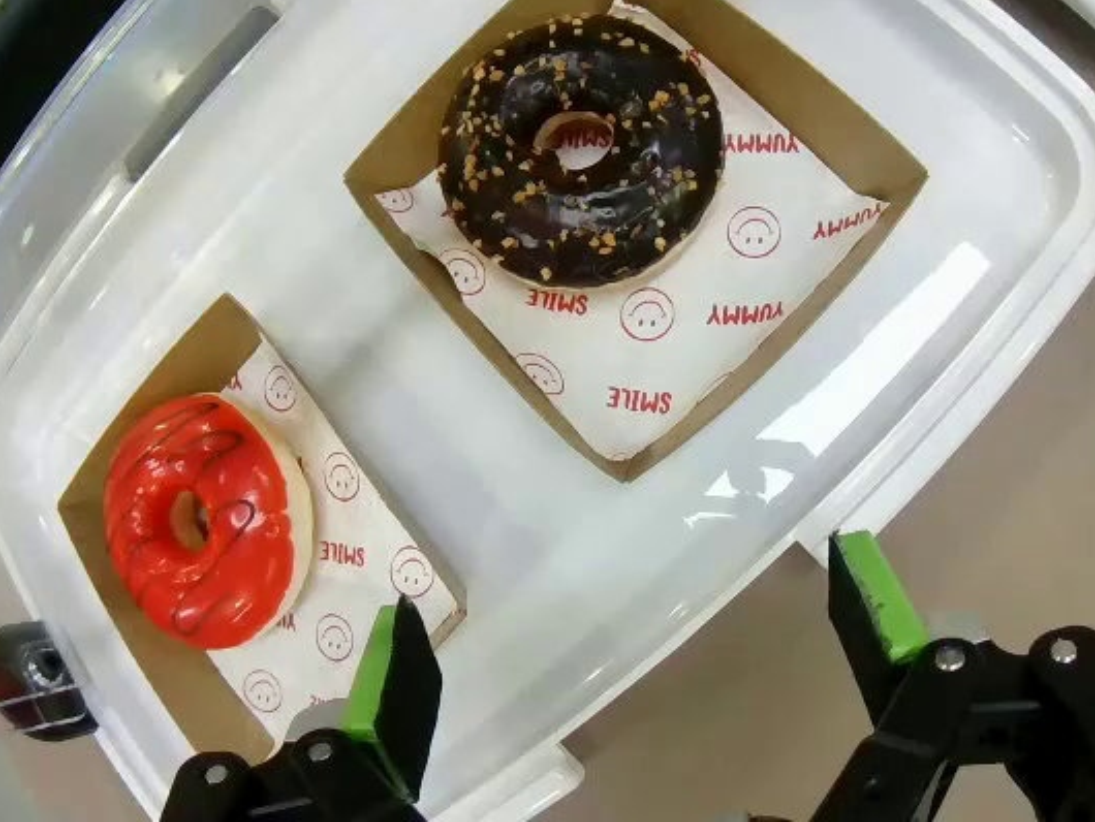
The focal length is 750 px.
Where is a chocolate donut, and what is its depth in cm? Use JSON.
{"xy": [593, 224], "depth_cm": 22.4}
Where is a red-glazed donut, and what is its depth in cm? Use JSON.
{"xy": [215, 593], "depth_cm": 22.6}
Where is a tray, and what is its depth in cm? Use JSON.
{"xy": [587, 575], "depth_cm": 22.7}
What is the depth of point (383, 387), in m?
0.25
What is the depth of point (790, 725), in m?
0.23
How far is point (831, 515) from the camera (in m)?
0.20
